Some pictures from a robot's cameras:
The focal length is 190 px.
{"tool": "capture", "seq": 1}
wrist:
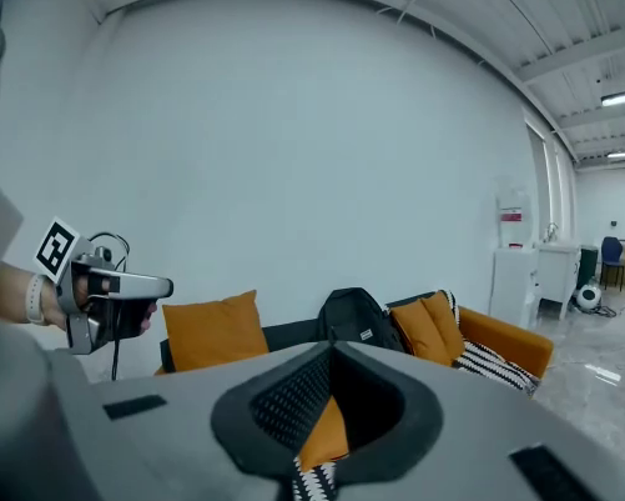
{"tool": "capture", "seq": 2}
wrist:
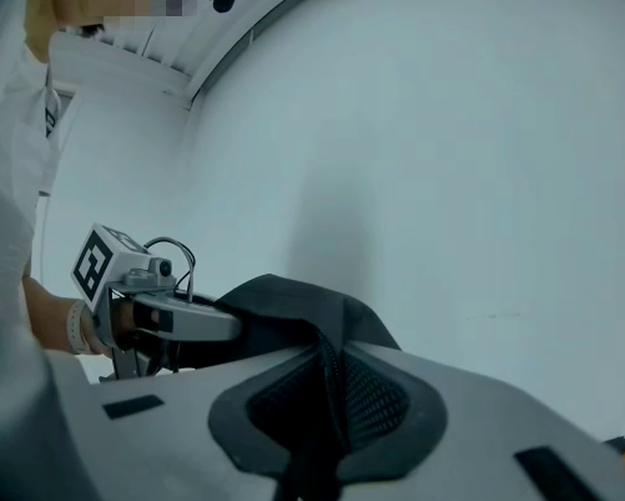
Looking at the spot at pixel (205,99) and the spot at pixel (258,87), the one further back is the spot at pixel (205,99).
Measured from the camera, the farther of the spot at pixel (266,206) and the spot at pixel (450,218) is the spot at pixel (266,206).
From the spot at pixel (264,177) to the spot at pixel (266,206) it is 4.4 inches.
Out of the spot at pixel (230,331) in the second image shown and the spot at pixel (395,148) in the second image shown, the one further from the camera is the spot at pixel (395,148) in the second image shown.
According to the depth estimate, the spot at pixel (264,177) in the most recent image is 25.0 inches from the camera.
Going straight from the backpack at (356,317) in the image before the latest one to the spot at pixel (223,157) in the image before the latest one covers 34.0 inches.
